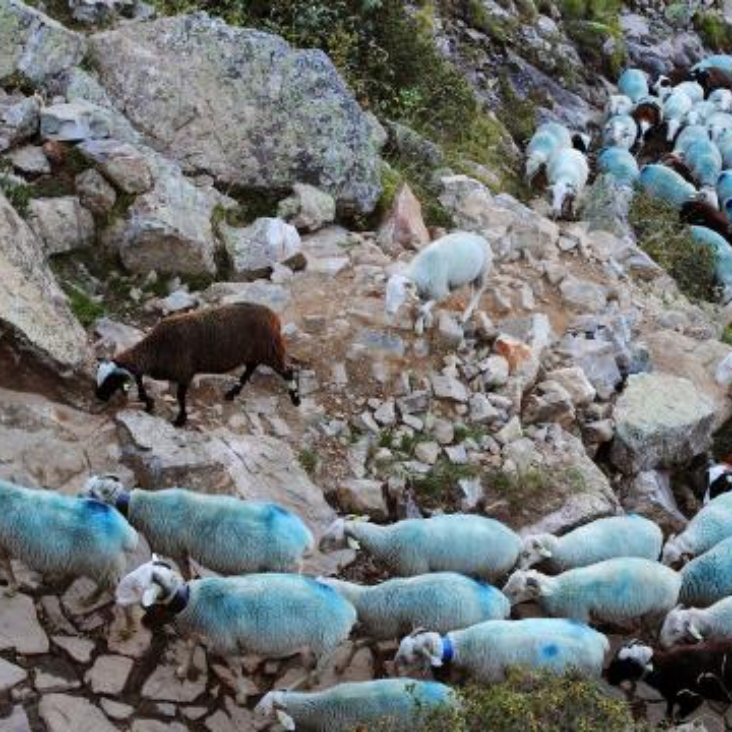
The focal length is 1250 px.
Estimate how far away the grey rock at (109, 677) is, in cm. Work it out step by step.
Endpoints: (84, 675), (129, 674)
Real size ≈ 23.4 cm
Size in pixels = √((129 - 84)² + (675 - 674)²) = 45 px
Depth = focal length × real size / size in pixels = 1250 × 23.4 / 45 = 650.0 cm
